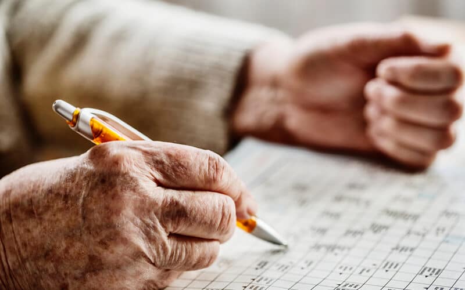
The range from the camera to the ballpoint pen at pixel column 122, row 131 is 39.9 centimetres.
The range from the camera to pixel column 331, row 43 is 56.4 centimetres.
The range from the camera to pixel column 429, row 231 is 43.7 centimetres.
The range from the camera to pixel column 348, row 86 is 57.6 centimetres.
